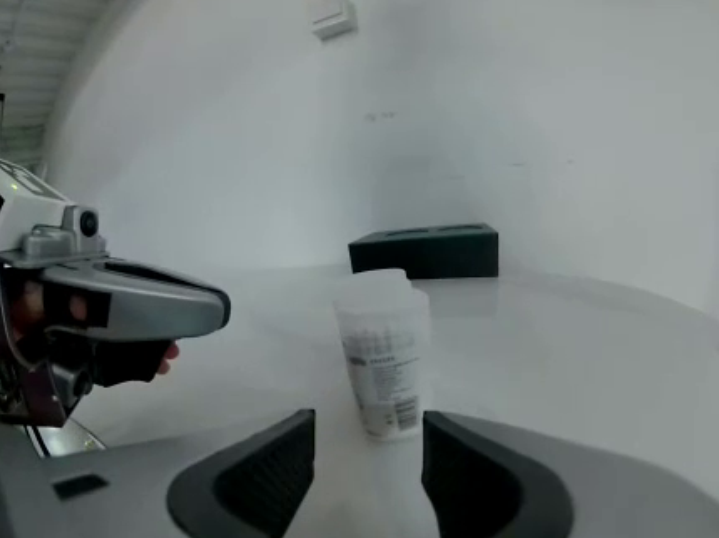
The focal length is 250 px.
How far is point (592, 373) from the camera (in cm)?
14.1
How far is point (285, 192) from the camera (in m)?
0.585
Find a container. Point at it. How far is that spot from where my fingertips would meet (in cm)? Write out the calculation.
Where the fingertips would meet: at (349, 400), depth ≈ 10.7 cm
Container: at (382, 353), depth ≈ 10.4 cm
Ahead = object depth - fingertip depth = 10.4 - 10.7 = -0.3 cm
Right of the fingertips ≈ 1.4 cm
Down from the fingertips ≈ -2.3 cm
Total distance = √(ahead² + right² + down²) = √((-0.3)² + 1.4² + (-2.3)²) = 2.7 cm
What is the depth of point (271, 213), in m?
0.615
